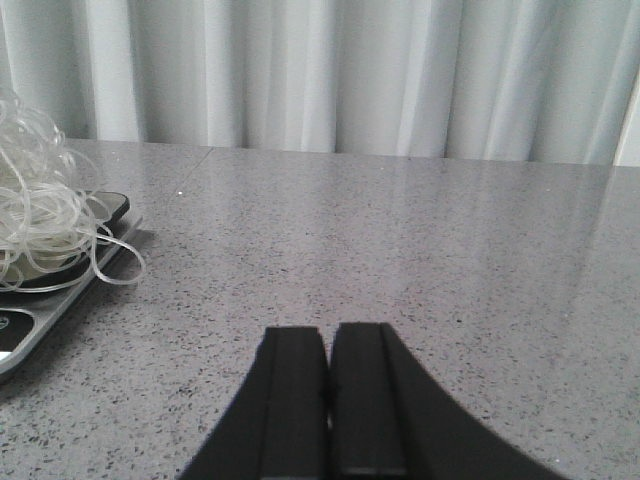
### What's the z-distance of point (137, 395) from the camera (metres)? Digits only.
0.240

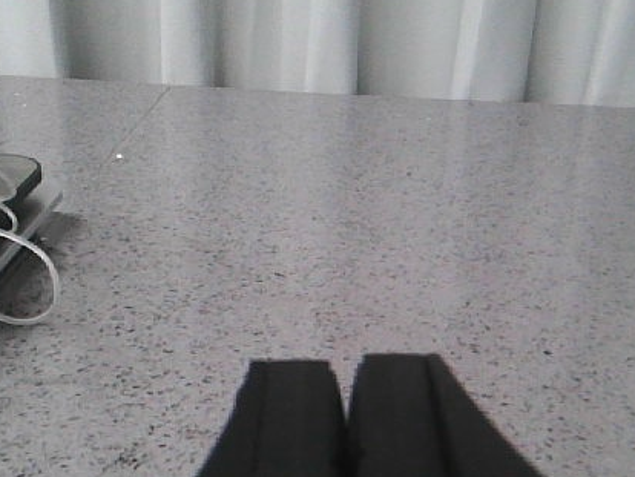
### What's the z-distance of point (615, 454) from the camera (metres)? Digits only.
0.260

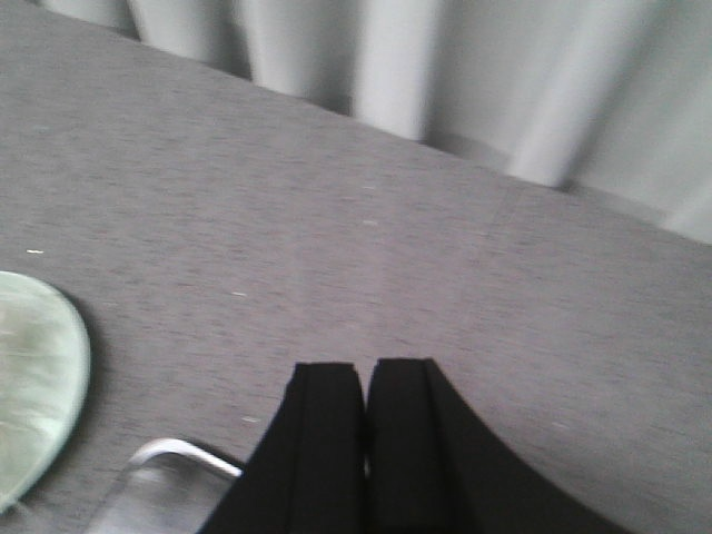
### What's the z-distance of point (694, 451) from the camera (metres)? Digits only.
0.362

